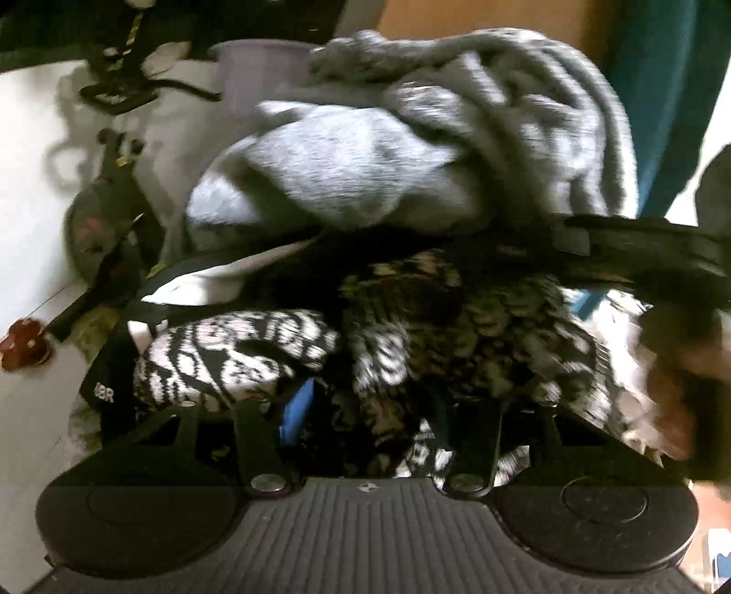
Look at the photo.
Distance of the spot at [374, 274] from the lens?
(A) 95 mm
(B) 170 mm
B
Distance of the spot at [482, 119] from the lens?
(A) 463 mm
(B) 732 mm
(C) 185 mm
(D) 293 mm
C
Distance of the spot at [410, 47] from the lens?
(A) 107 mm
(B) 408 mm
(C) 209 mm
C
Distance of the spot at [468, 204] from the lens?
(A) 121 mm
(B) 343 mm
(C) 578 mm
(D) 204 mm
D
Distance of the spot at [265, 182] from the lens?
(A) 202 mm
(B) 111 mm
(C) 61 mm
A
Distance of the spot at [490, 565] from the lens?
(A) 19 mm
(B) 9 mm
(C) 38 mm
C
